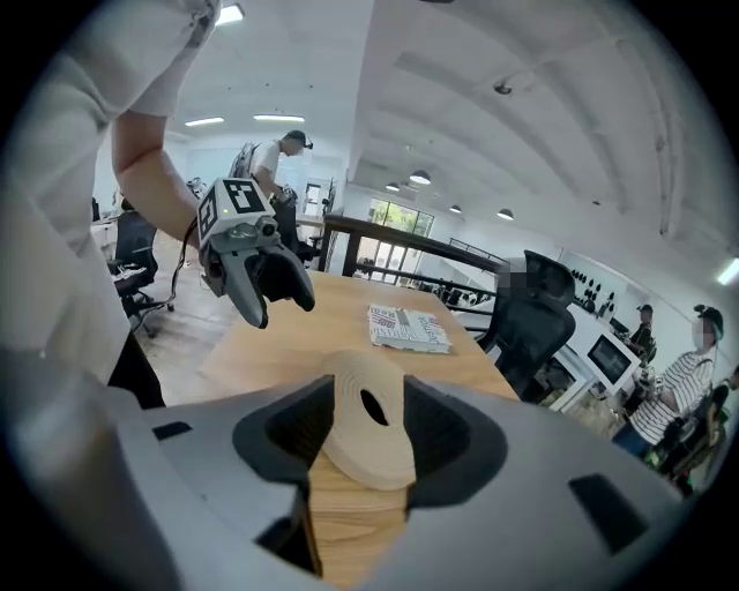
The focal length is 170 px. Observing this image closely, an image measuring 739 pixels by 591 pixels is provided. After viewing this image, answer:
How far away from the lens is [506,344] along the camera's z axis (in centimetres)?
78.6

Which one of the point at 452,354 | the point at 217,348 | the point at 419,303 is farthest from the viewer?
the point at 419,303

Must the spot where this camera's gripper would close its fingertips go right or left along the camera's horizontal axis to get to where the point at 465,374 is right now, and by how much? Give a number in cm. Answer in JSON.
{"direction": "right", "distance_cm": 28.7}

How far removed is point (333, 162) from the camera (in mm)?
4155

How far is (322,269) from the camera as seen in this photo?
0.94 m

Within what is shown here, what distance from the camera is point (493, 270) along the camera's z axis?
1.05 m

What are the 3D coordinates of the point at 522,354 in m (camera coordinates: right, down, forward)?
(0.779, 0.308, 0.684)

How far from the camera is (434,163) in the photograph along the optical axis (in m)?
4.33

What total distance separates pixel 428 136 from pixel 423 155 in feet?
2.79

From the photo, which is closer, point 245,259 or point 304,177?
point 245,259

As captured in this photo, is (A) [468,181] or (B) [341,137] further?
(A) [468,181]

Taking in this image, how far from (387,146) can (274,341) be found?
18.664 ft

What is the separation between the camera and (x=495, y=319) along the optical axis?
2.956 ft

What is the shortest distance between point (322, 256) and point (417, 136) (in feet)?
15.36

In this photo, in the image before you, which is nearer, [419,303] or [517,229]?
[419,303]

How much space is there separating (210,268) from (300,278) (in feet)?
0.40

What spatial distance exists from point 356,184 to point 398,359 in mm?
6765

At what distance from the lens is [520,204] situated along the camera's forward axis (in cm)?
438.1

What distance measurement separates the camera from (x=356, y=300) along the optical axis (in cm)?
65.7

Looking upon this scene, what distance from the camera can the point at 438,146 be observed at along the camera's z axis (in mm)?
3511

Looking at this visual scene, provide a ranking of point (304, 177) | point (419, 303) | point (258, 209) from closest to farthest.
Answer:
point (258, 209), point (419, 303), point (304, 177)

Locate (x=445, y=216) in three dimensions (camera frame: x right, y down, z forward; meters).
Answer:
(3.053, -3.077, 6.258)

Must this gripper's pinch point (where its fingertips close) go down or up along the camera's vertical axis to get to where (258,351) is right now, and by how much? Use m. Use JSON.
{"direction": "down", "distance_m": 0.076}

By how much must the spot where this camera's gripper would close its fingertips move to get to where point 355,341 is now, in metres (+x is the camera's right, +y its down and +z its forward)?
(-0.028, 0.075, 0.356)

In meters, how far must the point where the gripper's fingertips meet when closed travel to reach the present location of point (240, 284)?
0.16

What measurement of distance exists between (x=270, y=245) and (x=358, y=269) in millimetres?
740

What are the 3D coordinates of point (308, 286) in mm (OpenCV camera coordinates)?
(-86, -10, 245)
